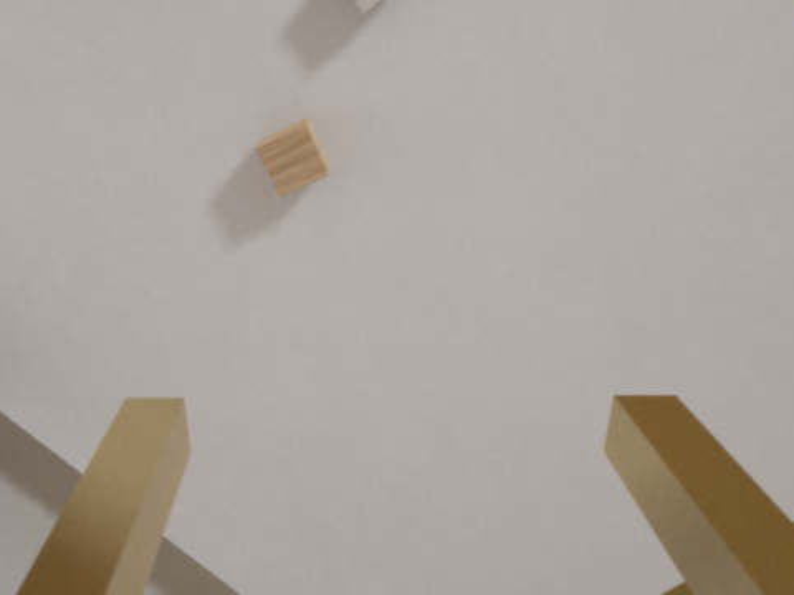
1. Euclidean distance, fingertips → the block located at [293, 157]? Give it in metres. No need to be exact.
0.28
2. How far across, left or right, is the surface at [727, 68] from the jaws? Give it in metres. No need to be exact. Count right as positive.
+0.22
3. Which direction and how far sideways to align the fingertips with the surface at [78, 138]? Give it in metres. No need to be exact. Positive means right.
-0.17
